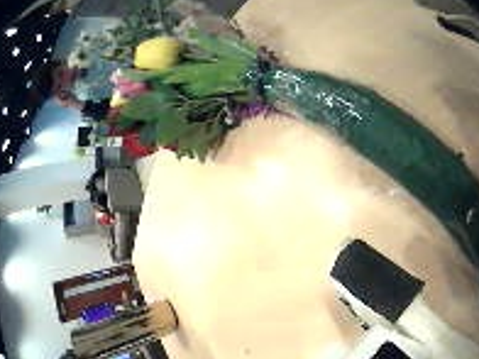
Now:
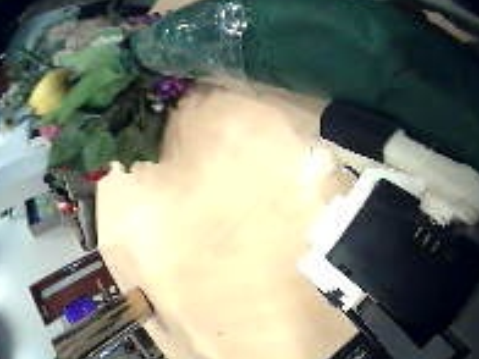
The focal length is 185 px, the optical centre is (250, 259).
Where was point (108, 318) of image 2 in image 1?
[128, 325]
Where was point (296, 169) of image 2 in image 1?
[346, 186]
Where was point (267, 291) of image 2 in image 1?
[306, 308]
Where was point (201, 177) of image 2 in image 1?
[252, 192]
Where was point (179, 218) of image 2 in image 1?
[224, 231]
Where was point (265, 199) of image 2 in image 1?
[314, 213]
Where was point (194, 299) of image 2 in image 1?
[223, 314]
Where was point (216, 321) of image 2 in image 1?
[243, 339]
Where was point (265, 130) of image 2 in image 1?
[317, 151]
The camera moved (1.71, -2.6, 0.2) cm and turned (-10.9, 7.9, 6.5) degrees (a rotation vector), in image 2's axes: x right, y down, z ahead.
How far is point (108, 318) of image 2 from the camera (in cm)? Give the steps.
Match in image 1: (128, 325)
Lens distortion: too large to triangulate
Depth ≈ 38.0 cm
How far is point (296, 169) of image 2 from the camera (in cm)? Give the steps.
Match in image 1: (346, 186)
Lens distortion: too large to triangulate
Depth ≈ 13.0 cm
